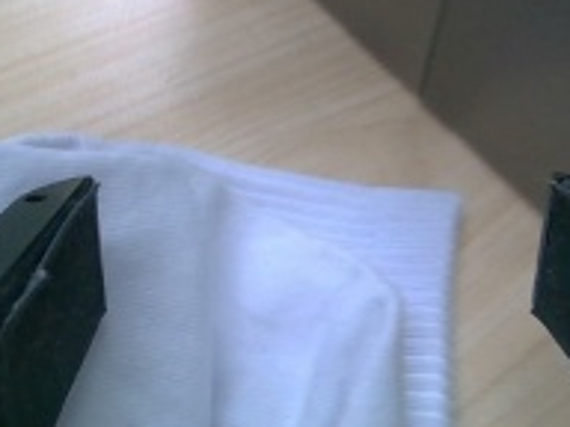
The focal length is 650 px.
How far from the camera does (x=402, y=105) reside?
0.175m

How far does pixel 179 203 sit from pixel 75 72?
0.067 m

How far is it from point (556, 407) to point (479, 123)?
0.066 m

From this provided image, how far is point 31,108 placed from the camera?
6.56 inches

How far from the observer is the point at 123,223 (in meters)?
0.125

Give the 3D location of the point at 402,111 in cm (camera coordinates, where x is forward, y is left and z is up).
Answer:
(17.3, -3.1, 2.8)

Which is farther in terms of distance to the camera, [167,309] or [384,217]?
[384,217]

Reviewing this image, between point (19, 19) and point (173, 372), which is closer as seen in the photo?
point (173, 372)

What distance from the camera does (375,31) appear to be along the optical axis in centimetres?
17.4

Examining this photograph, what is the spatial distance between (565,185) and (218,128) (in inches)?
3.73

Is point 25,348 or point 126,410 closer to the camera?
point 25,348

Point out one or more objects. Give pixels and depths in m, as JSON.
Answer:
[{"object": "white sock", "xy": [253, 321], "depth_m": 0.131}]

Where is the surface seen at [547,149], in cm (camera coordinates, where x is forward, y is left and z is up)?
(14.2, -5.7, 1.4)

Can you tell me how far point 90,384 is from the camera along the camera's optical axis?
103 millimetres

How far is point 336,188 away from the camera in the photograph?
0.148m

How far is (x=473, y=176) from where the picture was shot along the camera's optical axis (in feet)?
0.537

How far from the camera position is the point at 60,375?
8.4cm

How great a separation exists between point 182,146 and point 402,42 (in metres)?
0.063
